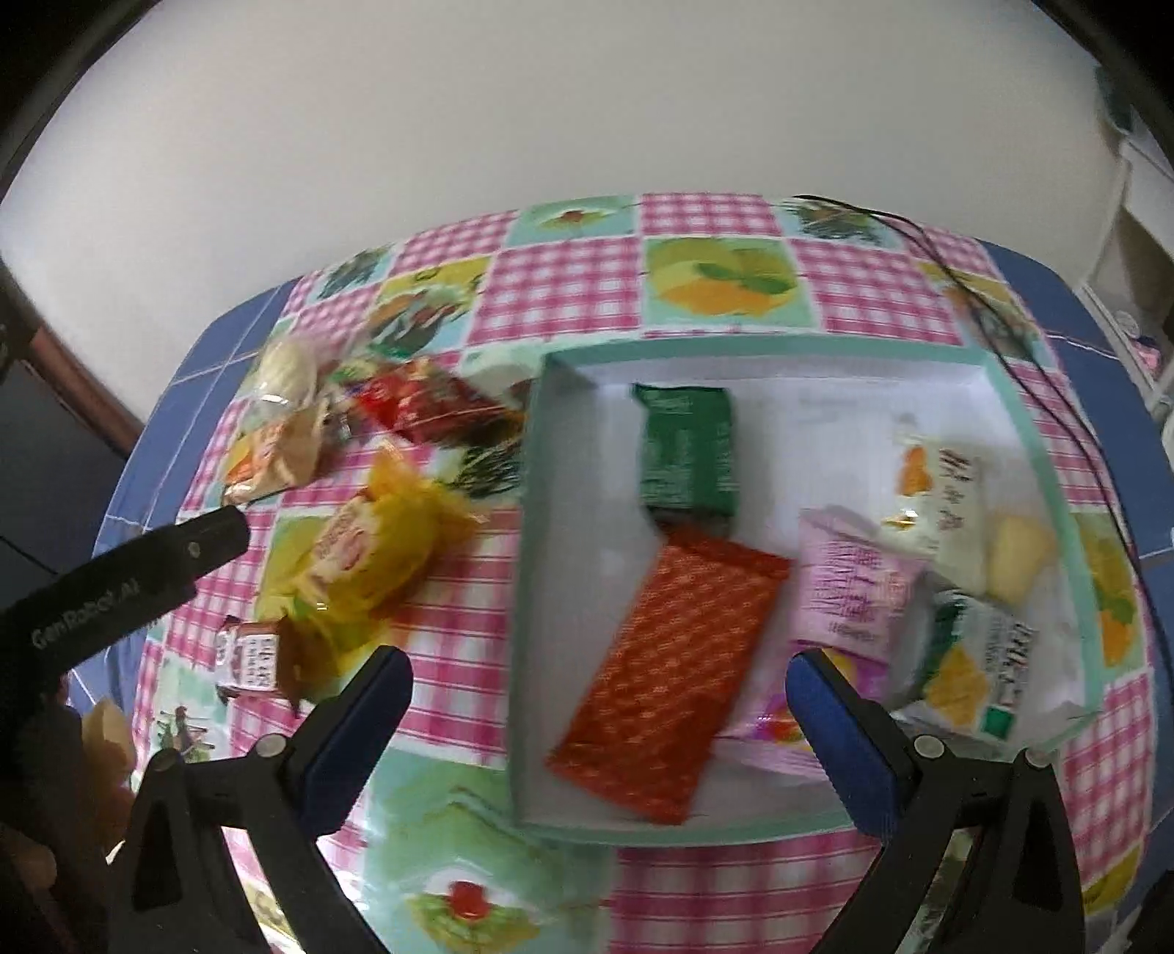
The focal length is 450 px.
**Question:** Which side of the image centre is crowded by the tray at <821, 405>, right or left?
**Answer:** right

**Question:** To set a cup down right next to the tray at <821, 405>, which side of the image should it go on, right or left?
**Answer:** right

